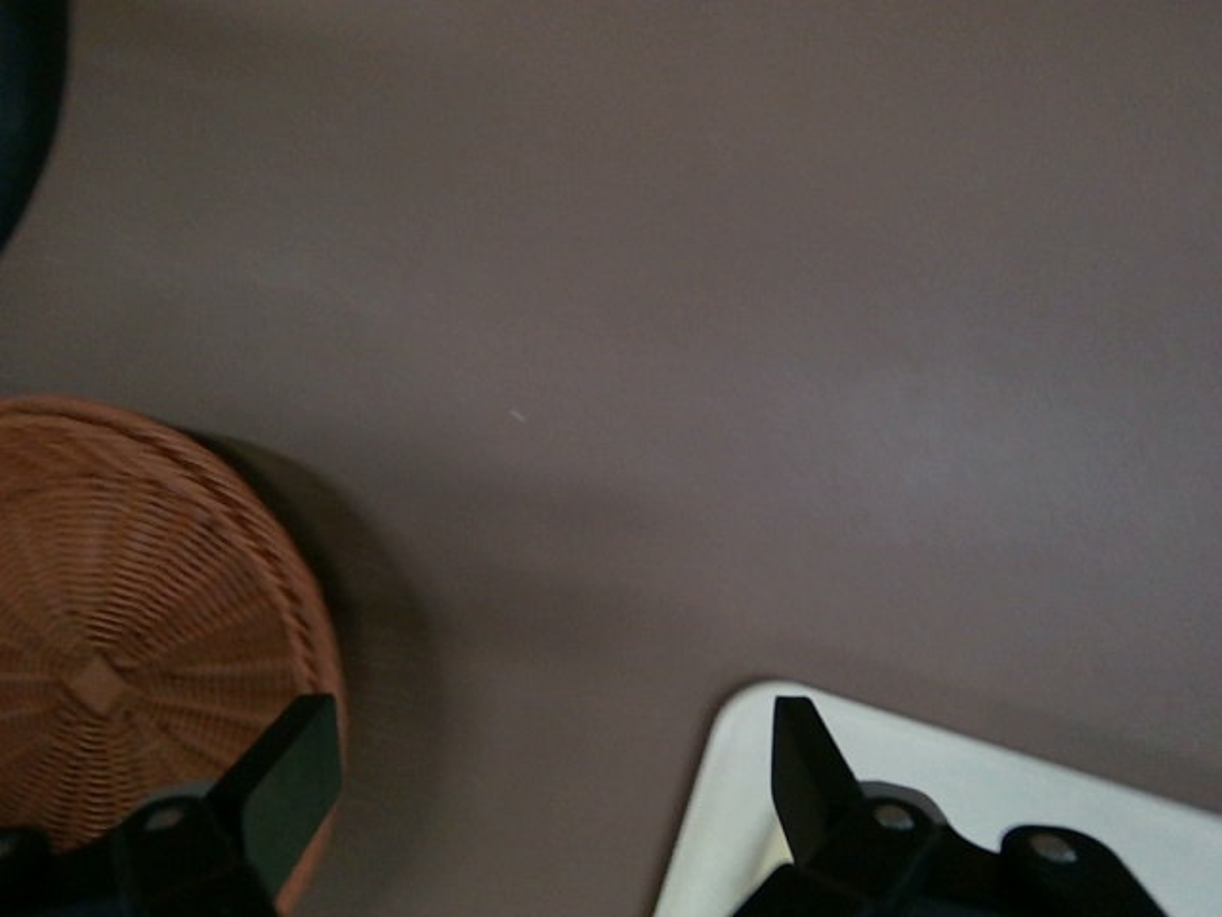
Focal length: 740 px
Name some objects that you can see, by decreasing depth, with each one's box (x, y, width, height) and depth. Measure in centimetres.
brown wicker basket: [0, 397, 344, 453]; 37.6 cm
white tray: [655, 682, 567, 235]; 36.6 cm

